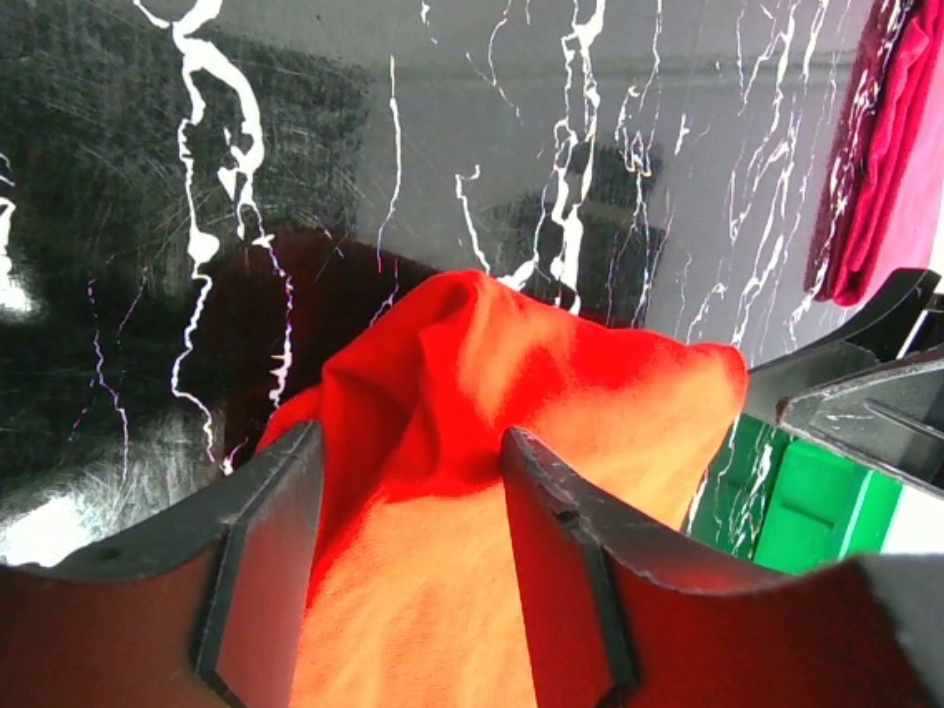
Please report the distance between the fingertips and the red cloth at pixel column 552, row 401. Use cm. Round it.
4

